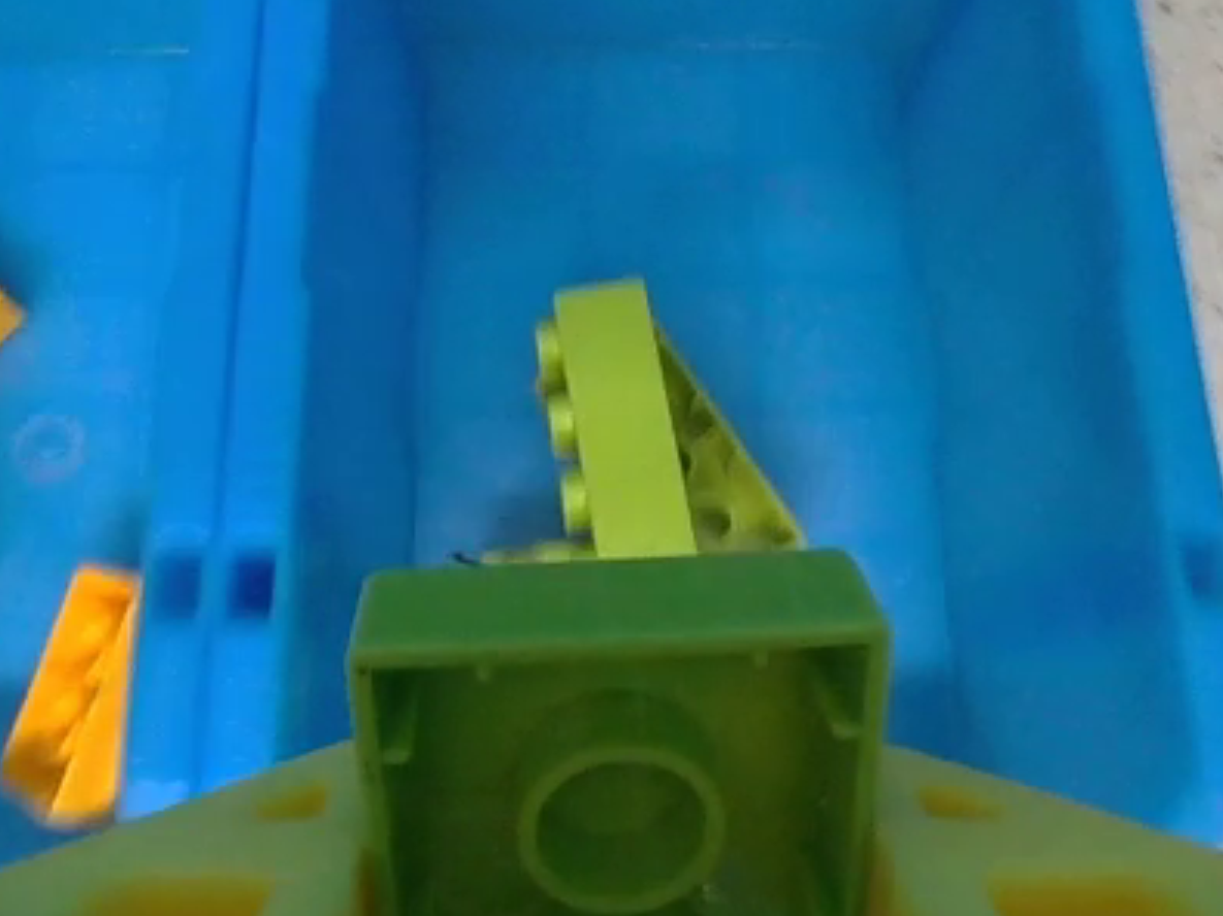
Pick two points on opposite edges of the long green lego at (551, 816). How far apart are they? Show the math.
Actual span ~ 3.0 cm
Opposite edges: (369, 816), (871, 816)
Span in the image = 871 - 369 = 502 px
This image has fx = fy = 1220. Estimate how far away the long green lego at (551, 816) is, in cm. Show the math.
Distance from the camera = focal length * actual span / span in the image = 1220 * 3.0 / 502 = 7.3 cm
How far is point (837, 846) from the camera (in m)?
0.08
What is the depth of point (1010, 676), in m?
0.24
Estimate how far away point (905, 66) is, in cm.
31.3
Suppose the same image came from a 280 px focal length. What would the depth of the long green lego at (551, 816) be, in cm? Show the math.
Distance from the camera = focal length * actual span / span in the image = 280 * 3.0 / 502 = 1.7 cm
